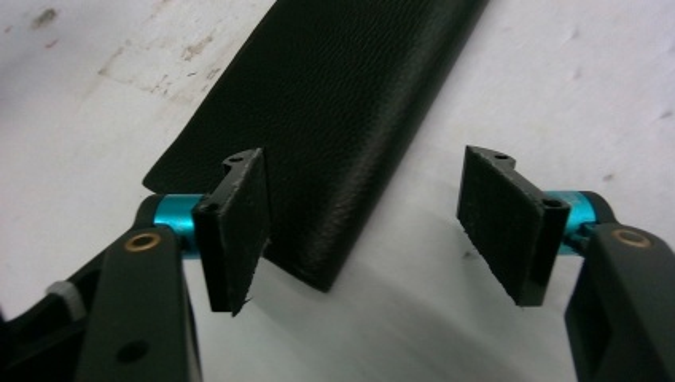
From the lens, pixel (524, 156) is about 11 cm away.
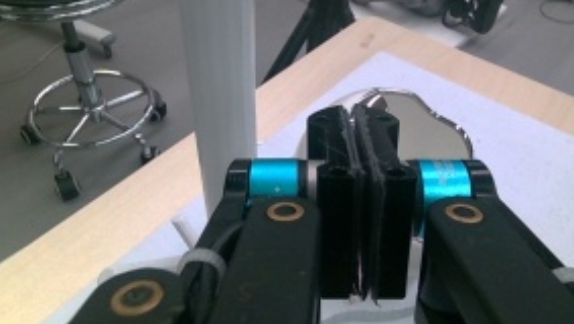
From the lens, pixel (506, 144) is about 45 cm away.
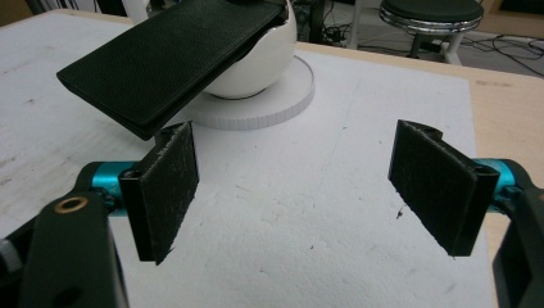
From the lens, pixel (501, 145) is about 29 cm away.
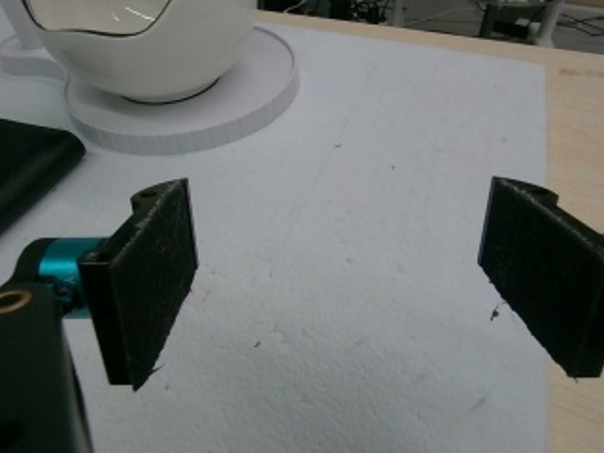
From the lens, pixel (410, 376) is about 16 cm away.
